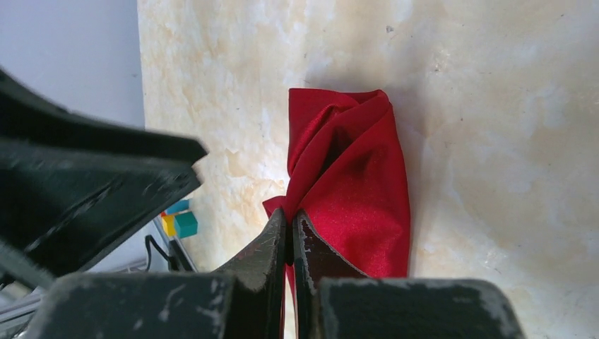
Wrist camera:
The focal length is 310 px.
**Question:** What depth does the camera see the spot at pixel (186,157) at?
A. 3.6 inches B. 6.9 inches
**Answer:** B. 6.9 inches

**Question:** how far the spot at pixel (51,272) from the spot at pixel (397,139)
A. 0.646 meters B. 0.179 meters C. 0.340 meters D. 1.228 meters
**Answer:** B. 0.179 meters

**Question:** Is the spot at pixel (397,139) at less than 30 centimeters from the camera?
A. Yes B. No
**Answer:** A. Yes

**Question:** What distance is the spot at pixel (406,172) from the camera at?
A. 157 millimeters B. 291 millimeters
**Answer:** A. 157 millimeters

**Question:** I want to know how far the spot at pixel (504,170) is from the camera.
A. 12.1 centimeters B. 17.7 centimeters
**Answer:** A. 12.1 centimeters

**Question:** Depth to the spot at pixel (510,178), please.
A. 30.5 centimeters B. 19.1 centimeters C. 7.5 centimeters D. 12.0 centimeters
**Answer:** D. 12.0 centimeters

